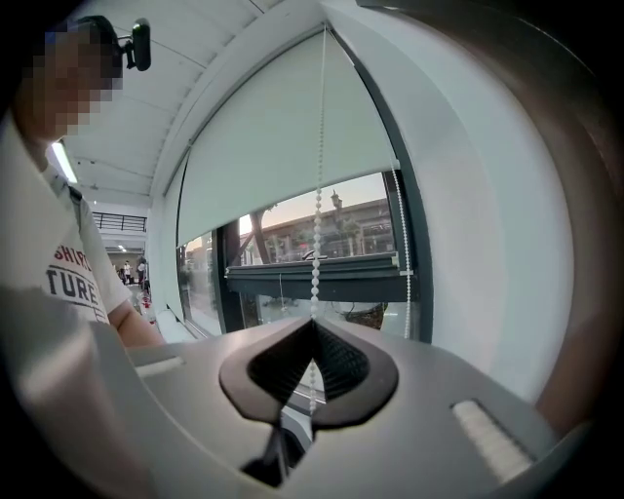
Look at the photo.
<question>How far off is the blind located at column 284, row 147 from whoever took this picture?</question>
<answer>Maybe 42.5 cm.</answer>
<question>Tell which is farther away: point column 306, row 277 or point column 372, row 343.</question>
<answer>That would be point column 306, row 277.</answer>
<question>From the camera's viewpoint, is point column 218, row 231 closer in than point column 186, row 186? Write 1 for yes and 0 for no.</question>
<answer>1</answer>
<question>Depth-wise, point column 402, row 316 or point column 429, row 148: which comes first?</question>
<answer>It's point column 429, row 148.</answer>
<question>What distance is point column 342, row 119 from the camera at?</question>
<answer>33.3 cm.</answer>
